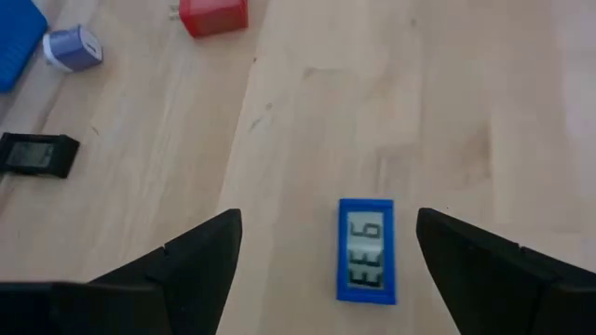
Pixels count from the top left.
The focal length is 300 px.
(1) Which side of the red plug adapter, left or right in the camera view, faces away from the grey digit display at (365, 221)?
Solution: Left
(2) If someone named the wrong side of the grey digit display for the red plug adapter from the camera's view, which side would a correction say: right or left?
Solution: Left
